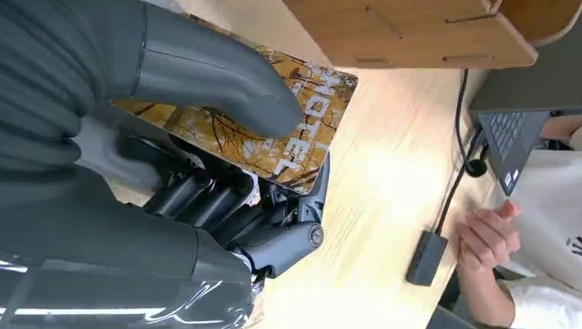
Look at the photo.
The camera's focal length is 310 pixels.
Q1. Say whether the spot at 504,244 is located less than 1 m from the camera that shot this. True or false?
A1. True.

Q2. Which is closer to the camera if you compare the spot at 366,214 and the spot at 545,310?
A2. spot at 366,214

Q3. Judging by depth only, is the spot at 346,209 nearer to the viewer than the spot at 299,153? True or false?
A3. False.

